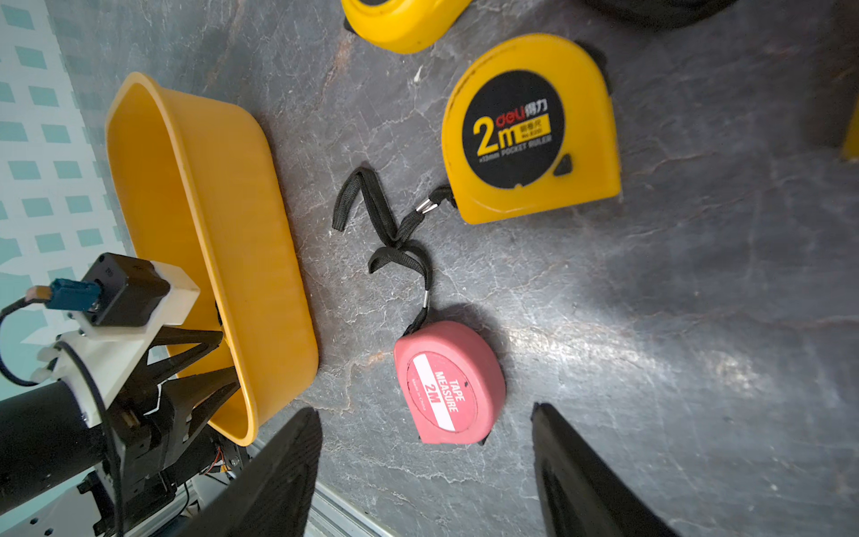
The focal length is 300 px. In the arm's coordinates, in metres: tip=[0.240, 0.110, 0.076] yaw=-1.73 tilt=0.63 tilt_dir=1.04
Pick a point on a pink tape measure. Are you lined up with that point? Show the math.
Pink tape measure: at (448, 370)
Spot straight below the gripper: (504, 336)
Error right in the image ≈ -0.020 m
Error up in the image ≈ -0.015 m
Image right, in the arm's axes = (cos(yaw), sin(yaw)) = (cos(-1.73), sin(-1.73)) = (-0.159, -0.987)
Image up, in the arm's axes = (-sin(yaw), cos(yaw)) = (0.987, -0.159)
Move = error right · image right + error up · image up = -0.020 · (-0.159, -0.987) + (-0.015) · (0.987, -0.159) = (-0.012, 0.022) m
New position = tip + move = (0.240, 0.110) + (-0.012, 0.022) = (0.228, 0.132) m
Length of the move = √((-0.012)² + 0.022²) = 0.025 m
Lined up (within 0.02 m)? 0.025 ≥ 0.02, so no
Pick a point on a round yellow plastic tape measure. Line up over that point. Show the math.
Round yellow plastic tape measure: at (529, 137)
Spot straight below the gripper: (504, 336)
Error right in the image ≈ 0.014 m
Error up in the image ≈ 0.085 m
Image right, in the arm's axes = (cos(yaw), sin(yaw)) = (cos(-1.73), sin(-1.73)) = (-0.159, -0.987)
Image up, in the arm's axes = (-sin(yaw), cos(yaw)) = (0.987, -0.159)
Move = error right · image right + error up · image up = 0.014 · (-0.159, -0.987) + 0.085 · (0.987, -0.159) = (0.082, -0.027) m
New position = tip + move = (0.240, 0.110) + (0.082, -0.027) = (0.322, 0.083) m
Length of the move = √(0.082² + (-0.027)²) = 0.086 m
Lined up to begin with (within 0.02 m)? 0.086 ≥ 0.02, so no
